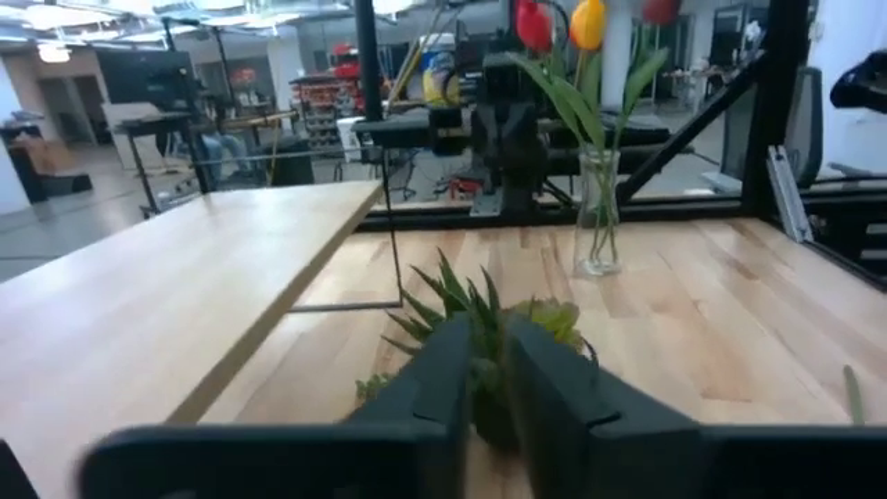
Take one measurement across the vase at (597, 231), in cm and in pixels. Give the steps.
Physical size ≈ 15.9 cm
Edge pixels: (597, 151), (597, 276)
Size in the image = 276 - 151 = 125 px
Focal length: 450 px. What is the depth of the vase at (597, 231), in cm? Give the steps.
Distance = focal length * physical size / size in the image = 450 * 15.9 / 125 = 57.2 cm
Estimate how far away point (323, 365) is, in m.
0.458
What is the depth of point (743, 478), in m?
0.036
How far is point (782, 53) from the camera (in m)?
0.619
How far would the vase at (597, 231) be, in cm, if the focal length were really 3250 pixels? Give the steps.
Distance = focal length * physical size / size in the image = 3250 * 15.9 / 125 = 413.4 cm
